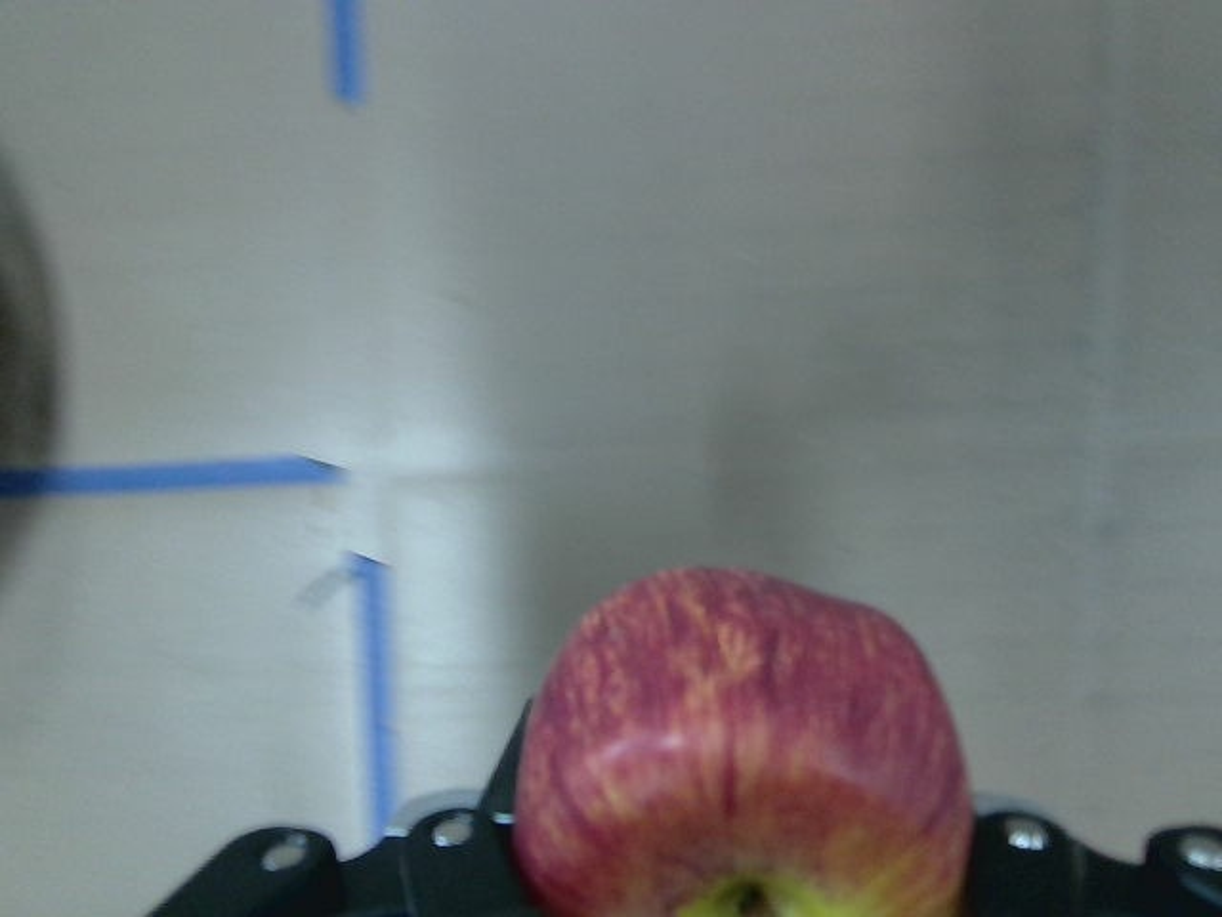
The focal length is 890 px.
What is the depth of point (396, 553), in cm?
29.3
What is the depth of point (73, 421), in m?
0.29
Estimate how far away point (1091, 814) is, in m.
0.30
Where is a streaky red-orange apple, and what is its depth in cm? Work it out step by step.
Pixel: (739, 746)
Edges: (524, 742), (957, 742)
Size in pixels = 957 - 524 = 433 px
True size: about 5.7 cm
Distance = focal length * true size / size in pixels = 890 * 5.7 / 433 = 11.7 cm
